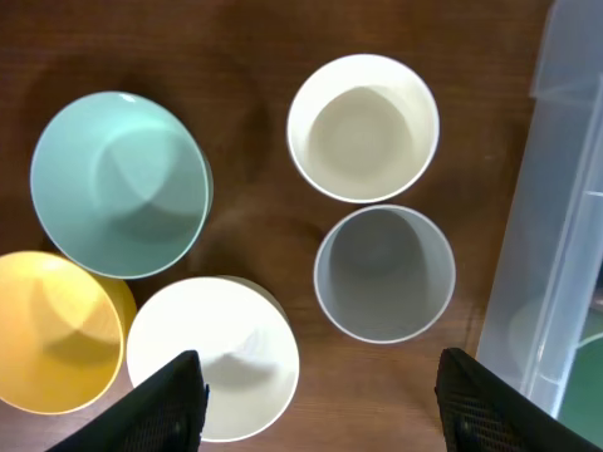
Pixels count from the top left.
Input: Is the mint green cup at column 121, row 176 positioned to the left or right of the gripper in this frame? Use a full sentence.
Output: To reach the mint green cup at column 121, row 176, the hand has to go left.
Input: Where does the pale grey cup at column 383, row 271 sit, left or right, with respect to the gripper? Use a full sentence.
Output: The lateral correction needed for the pale grey cup at column 383, row 271 is to the right.
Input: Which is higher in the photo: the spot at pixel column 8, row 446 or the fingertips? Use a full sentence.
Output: The fingertips are higher in the photo.
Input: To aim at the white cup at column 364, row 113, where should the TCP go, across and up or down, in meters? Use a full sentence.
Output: To aim the arm at the white cup at column 364, row 113, jog it 0.026 m to the right and 0.019 m up.
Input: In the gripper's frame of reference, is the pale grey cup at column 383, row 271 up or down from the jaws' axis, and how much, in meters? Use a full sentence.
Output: For the arm to point straight at the pale grey cup at column 383, row 271, its up/down shift in the gripper's frame is 0.092 m down.
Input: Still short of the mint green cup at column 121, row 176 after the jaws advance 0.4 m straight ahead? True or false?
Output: False
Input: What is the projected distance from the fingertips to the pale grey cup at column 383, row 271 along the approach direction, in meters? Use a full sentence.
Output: For the fingertips to be even with the pale grey cup at column 383, row 271, the arm must advance 0.189 m.
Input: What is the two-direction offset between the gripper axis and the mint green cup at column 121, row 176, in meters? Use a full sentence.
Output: In the end effector's frame, pointing the fingers straight at the mint green cup at column 121, row 176 calls for a shift of 0.154 m to the left and 0.028 m down.
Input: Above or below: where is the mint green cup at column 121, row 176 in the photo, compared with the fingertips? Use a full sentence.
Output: In the photo, the mint green cup at column 121, row 176 is above the fingertips.
